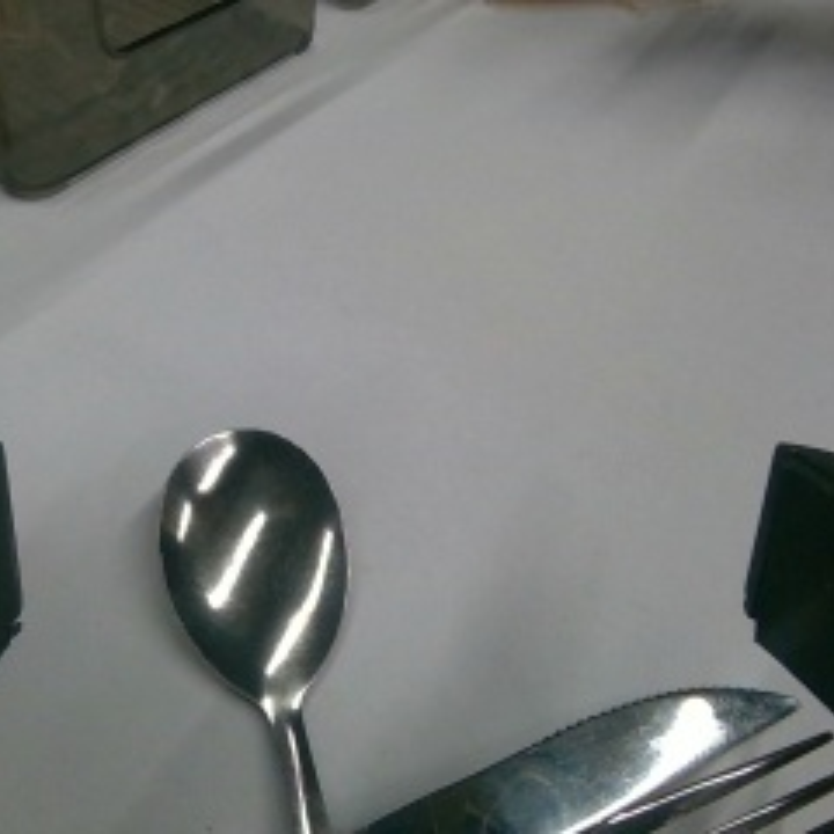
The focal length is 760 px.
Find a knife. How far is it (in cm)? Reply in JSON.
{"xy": [561, 787], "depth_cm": 12.4}
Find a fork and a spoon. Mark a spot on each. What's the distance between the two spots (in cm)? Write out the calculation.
Fork: pixel (700, 790), depth ≈ 12.6 cm
Spoon: pixel (255, 554), depth ≈ 14.2 cm
Difference across the image ≈ 8.5 cm
Depth difference = 14.2 - 12.6 = 1.6 cm
Total distance = √(difference across the image² + depth difference²) = √(8.5² + 1.6²) = 8.6 cm
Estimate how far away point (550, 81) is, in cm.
30.1
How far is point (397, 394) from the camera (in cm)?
18.4
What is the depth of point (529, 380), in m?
0.191
